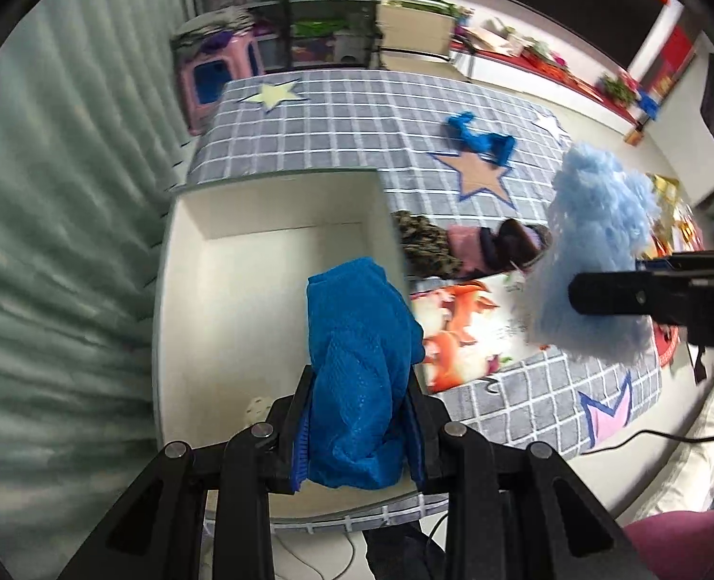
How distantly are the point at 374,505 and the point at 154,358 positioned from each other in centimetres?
19.2

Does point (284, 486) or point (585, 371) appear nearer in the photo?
point (284, 486)

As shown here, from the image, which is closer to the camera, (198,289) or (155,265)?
(198,289)

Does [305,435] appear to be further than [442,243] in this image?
No

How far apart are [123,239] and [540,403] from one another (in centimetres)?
99.0

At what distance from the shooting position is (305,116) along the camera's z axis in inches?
16.39

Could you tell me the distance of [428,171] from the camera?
39.5 centimetres

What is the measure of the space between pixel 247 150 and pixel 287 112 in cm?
11.0

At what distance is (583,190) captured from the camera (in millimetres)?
116

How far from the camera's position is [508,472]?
0.059 metres

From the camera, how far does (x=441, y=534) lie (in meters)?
0.648

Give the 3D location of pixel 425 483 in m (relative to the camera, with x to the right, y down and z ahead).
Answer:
(0.018, 0.050, 0.062)

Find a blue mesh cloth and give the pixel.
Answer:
[359, 381]

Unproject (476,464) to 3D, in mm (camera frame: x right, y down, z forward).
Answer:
(30, 43, 59)

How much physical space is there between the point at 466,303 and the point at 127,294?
2.782 feet

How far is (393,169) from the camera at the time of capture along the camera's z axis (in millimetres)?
389

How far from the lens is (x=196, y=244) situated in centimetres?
28.8

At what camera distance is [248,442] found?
0.069m
